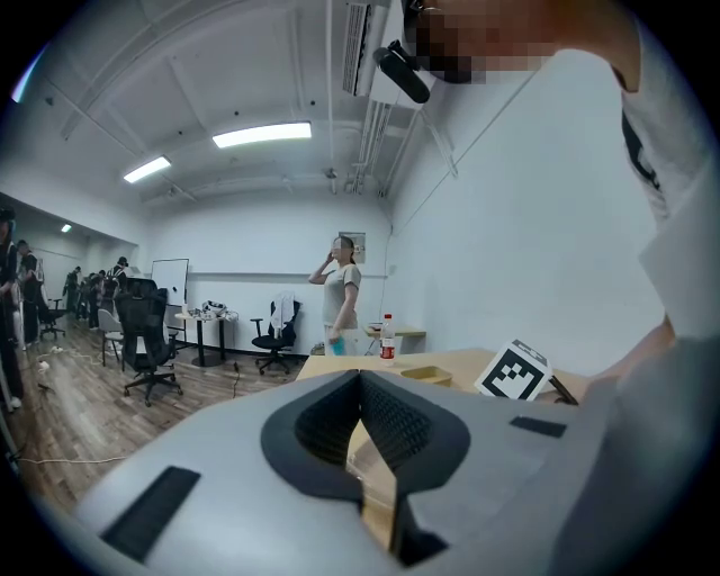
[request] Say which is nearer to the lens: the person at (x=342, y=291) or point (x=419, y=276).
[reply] the person at (x=342, y=291)
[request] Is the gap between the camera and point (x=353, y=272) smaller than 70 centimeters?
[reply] no
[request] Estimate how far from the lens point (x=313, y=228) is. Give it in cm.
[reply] 281 centimeters
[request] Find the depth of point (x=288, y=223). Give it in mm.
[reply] 2771 millimeters
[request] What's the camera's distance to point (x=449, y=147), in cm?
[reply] 118 centimeters
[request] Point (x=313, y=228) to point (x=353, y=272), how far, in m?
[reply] 1.90 meters
